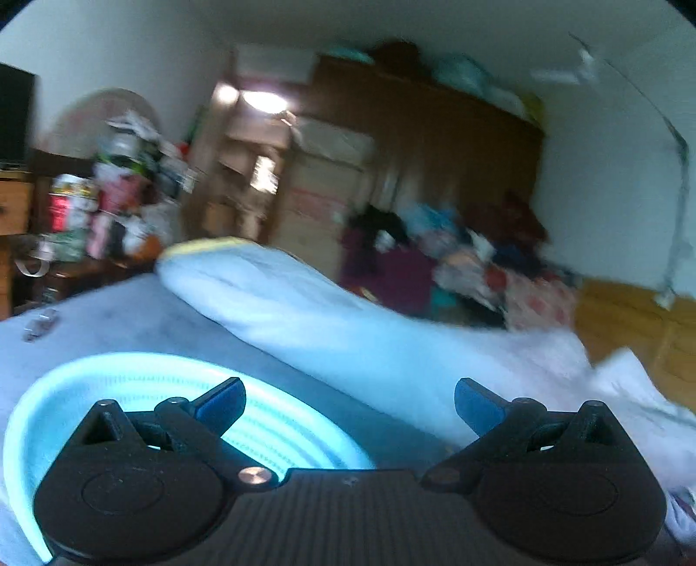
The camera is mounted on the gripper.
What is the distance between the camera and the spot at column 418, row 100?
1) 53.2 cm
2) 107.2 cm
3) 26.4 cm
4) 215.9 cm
4
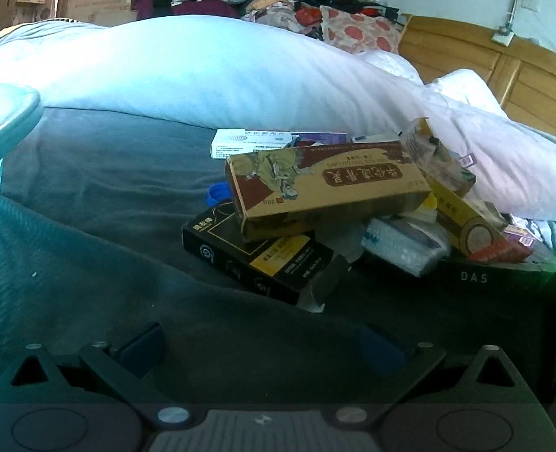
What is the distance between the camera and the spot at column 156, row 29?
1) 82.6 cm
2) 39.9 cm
2
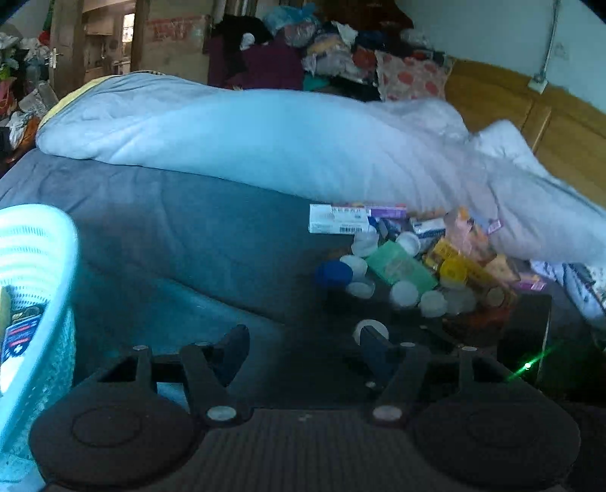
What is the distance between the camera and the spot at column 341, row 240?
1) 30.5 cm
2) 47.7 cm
2
